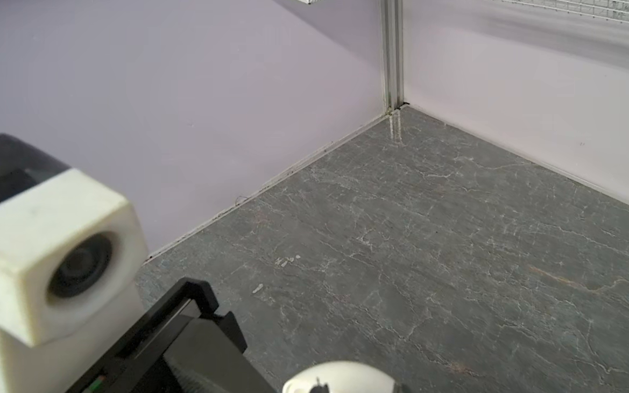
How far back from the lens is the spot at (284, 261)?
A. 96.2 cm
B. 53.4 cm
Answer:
B
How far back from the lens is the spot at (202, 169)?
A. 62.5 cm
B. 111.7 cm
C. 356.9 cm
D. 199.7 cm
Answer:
A
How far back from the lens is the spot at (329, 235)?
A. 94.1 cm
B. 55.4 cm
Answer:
B
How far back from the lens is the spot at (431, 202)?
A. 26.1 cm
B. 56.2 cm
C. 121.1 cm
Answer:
B
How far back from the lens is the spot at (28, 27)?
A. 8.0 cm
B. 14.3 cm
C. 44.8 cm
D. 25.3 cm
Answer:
C
